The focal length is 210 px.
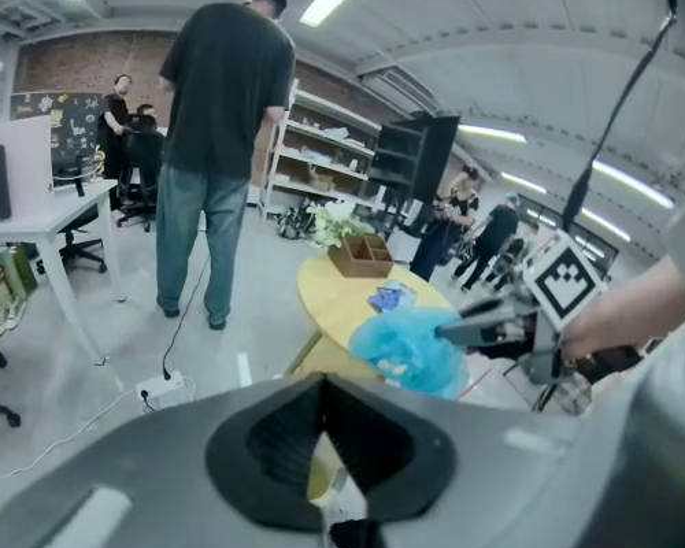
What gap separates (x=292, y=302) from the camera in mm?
1577

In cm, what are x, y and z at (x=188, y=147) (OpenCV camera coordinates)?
(-56.9, -48.3, 57.6)

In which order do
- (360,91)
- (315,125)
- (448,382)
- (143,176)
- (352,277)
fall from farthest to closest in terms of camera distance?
(360,91) → (315,125) → (143,176) → (352,277) → (448,382)

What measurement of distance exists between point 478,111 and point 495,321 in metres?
4.474

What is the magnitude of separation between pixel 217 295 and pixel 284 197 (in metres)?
2.682

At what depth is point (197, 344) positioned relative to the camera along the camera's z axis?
0.953 m

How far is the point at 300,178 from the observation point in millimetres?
3106

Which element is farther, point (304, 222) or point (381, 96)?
point (381, 96)

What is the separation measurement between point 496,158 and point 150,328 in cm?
702.7

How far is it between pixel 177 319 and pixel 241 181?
0.926 m

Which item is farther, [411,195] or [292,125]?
[292,125]

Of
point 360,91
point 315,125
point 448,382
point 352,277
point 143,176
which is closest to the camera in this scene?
point 448,382

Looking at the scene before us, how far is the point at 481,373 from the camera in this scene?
5.299ft

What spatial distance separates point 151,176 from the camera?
1.407 meters

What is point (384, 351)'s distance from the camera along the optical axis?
0.289 meters

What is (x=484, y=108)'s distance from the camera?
256.6 cm

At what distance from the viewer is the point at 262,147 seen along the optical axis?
2.808 meters

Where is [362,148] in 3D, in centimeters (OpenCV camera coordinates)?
(34.8, -199.2, 299.9)

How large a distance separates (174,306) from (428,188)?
1988 millimetres

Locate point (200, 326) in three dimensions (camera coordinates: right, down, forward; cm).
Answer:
(-84.8, 32.6, 105.7)

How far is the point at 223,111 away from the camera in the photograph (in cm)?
56.9

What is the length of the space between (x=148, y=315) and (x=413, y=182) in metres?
2.232

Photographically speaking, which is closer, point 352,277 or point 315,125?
point 352,277
